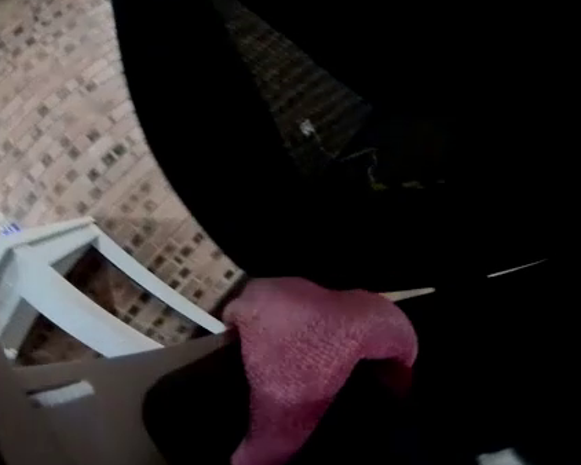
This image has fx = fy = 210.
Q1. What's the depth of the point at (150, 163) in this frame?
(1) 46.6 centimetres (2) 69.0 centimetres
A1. 2

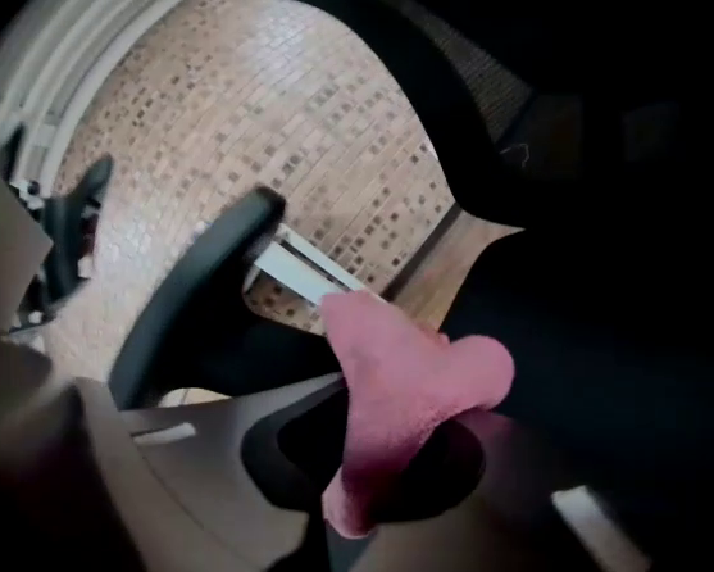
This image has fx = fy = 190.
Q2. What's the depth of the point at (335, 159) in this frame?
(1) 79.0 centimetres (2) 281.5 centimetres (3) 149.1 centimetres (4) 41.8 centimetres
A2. 1

